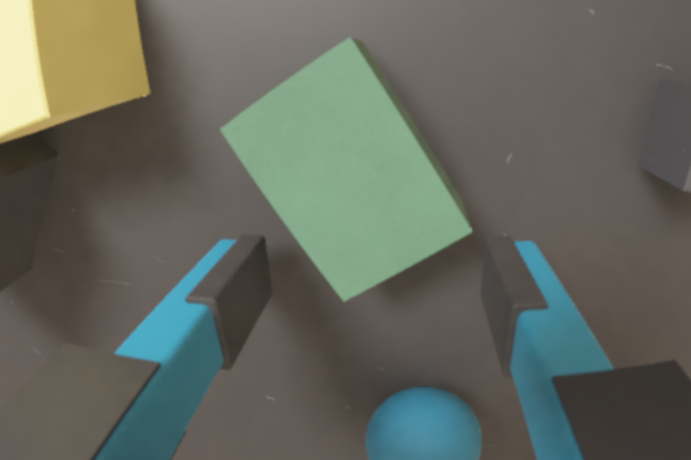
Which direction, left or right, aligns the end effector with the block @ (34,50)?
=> Left
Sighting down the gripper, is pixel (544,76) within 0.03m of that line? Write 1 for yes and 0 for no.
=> 0
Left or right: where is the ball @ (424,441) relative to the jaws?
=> Right
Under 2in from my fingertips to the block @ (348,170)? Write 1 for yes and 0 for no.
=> 1
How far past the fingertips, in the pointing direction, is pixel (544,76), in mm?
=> 13mm
